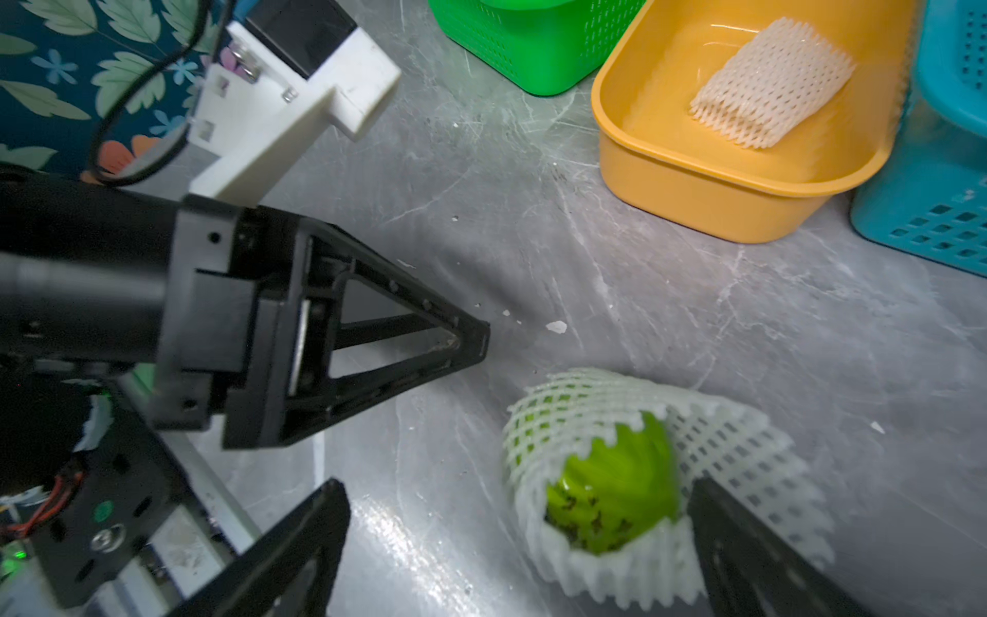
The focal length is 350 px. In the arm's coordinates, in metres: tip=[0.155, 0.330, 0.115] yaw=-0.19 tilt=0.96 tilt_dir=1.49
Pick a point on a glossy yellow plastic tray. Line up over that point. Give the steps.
Glossy yellow plastic tray: at (745, 196)
Going straight down, the gripper lands at: (539, 498)
Offset right in the picture ~ 0.124 m
Offset up in the picture ~ 0.141 m
Picture right, in the arm's axes = (cos(yaw), sin(yaw)) = (cos(-0.19), sin(-0.19)) = (0.982, -0.189)
Picture up, in the arm's axes = (-sin(yaw), cos(yaw)) = (0.189, 0.982)
Move = offset right * picture right + offset up * picture up = 0.124 * (0.982, -0.189) + 0.141 * (0.189, 0.982) = (0.148, 0.115) m
New position = tip + move = (0.155, 0.330) + (0.148, 0.115) = (0.303, 0.445) m
Distance to move = sqrt(0.148**2 + 0.115**2) = 0.187 m
Lined up before moving (within 0.02 m)? 0.187 >= 0.02, so no
